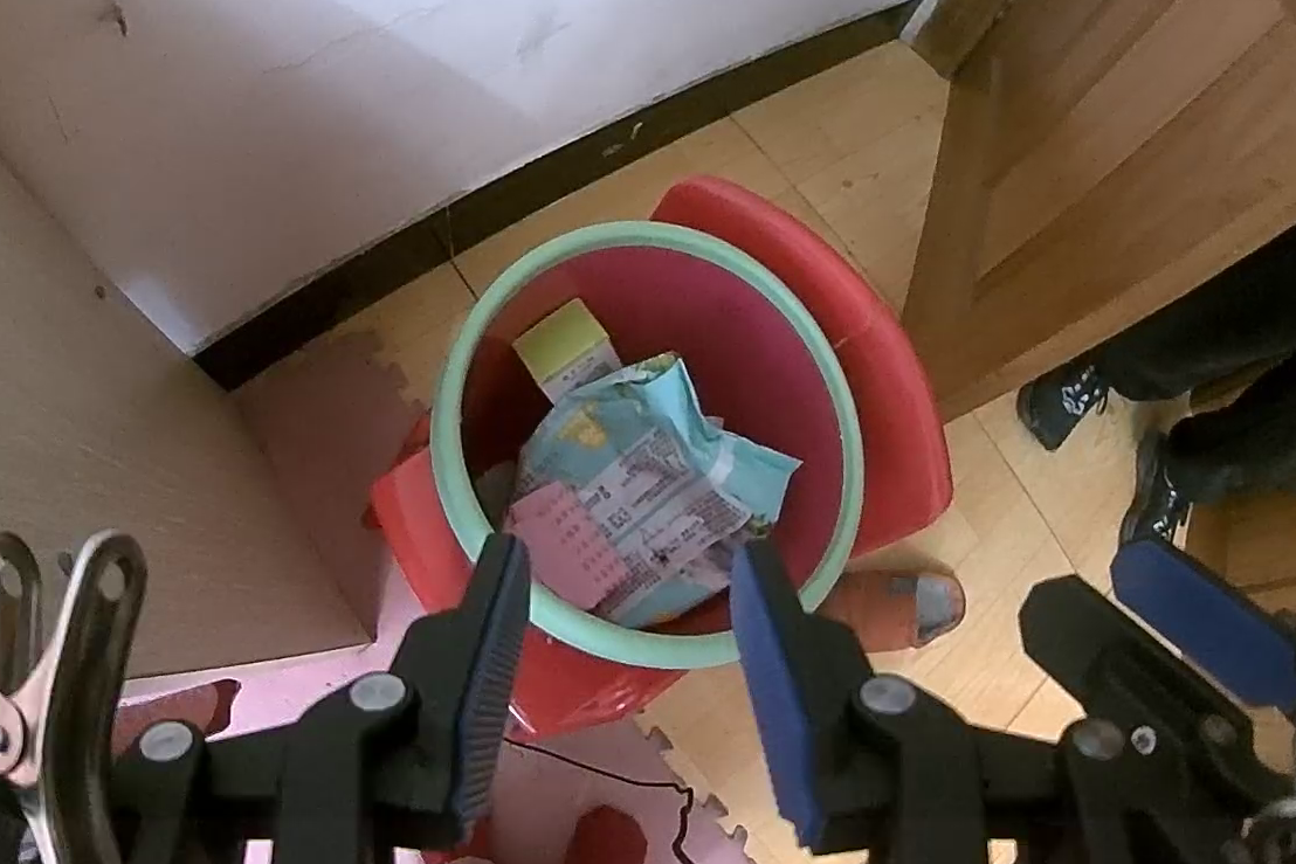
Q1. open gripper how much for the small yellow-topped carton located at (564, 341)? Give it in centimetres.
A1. 5 centimetres.

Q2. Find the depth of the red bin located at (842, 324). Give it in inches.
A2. 17 inches.

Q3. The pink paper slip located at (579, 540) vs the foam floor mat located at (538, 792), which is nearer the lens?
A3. The pink paper slip.

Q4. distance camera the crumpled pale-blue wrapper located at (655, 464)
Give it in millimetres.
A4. 419 millimetres.

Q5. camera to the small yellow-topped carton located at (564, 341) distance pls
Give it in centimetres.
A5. 42 centimetres.

